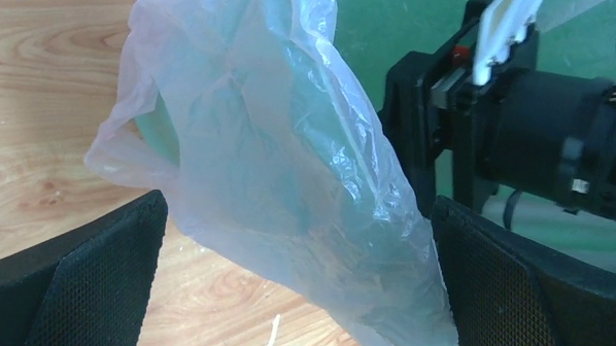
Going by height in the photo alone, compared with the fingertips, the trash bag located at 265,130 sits higher.
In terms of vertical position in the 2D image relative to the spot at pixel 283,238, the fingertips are further up.
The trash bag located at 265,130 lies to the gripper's left.
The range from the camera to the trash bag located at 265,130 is 14.7 centimetres.
